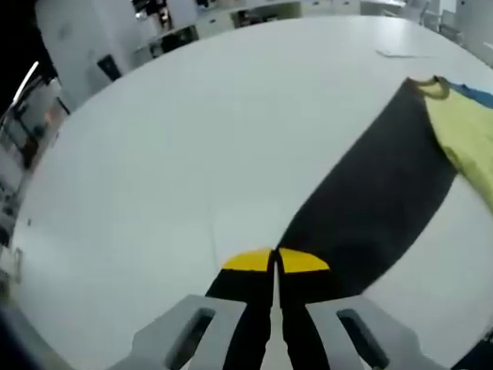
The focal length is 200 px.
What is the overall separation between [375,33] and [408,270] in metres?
0.773

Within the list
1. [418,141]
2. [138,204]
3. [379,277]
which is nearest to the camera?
[379,277]

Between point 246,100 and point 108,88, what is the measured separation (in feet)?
3.052

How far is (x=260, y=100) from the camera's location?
32.0cm

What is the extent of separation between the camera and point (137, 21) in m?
1.795

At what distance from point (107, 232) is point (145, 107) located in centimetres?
34.1

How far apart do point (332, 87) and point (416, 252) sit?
0.956 feet

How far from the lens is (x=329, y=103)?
10.81 inches

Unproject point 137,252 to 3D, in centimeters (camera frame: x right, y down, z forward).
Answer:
(-13.9, 8.8, 21.6)

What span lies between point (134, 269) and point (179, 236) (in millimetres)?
81

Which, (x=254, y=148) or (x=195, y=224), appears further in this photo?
(x=254, y=148)

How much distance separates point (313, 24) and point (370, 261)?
844 mm

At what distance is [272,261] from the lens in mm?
98

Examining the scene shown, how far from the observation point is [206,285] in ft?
0.583

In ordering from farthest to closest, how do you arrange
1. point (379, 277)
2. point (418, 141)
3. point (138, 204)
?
point (138, 204), point (418, 141), point (379, 277)

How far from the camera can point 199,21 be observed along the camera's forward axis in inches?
61.09

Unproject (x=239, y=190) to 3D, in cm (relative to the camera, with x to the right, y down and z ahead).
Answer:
(-0.8, 0.6, 22.9)

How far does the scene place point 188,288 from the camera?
17.9 centimetres

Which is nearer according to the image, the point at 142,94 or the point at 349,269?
the point at 349,269

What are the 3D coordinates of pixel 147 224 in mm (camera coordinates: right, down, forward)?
(-131, 54, 236)

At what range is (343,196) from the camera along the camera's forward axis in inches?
7.27

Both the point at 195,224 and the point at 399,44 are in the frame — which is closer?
the point at 195,224

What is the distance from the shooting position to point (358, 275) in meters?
0.139
